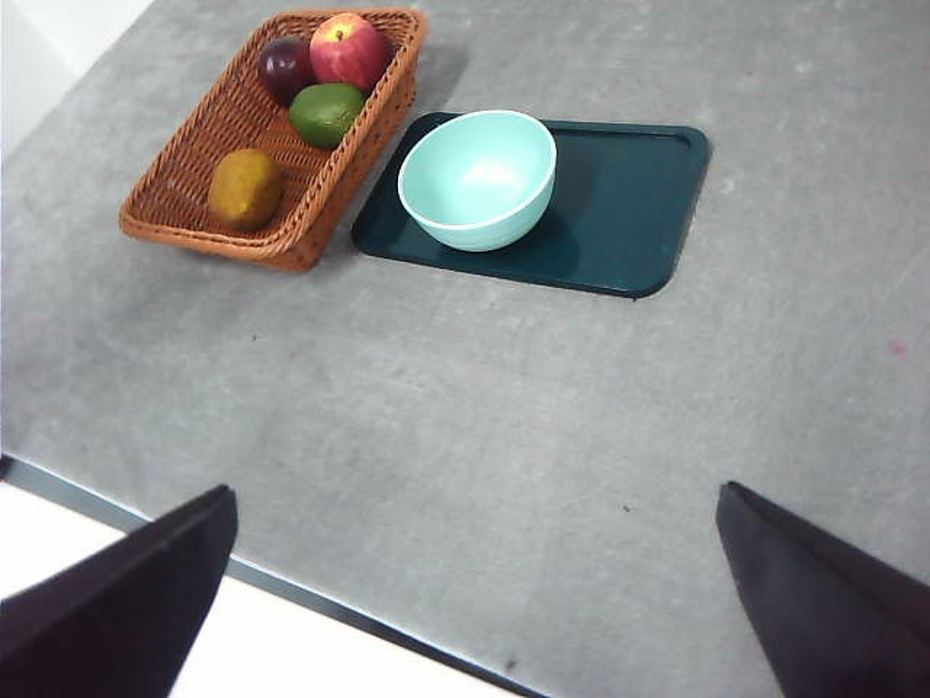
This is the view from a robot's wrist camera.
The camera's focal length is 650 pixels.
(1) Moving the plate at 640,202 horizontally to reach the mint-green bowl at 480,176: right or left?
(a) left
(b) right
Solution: a
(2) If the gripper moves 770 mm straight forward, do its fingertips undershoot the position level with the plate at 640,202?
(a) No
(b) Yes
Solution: a
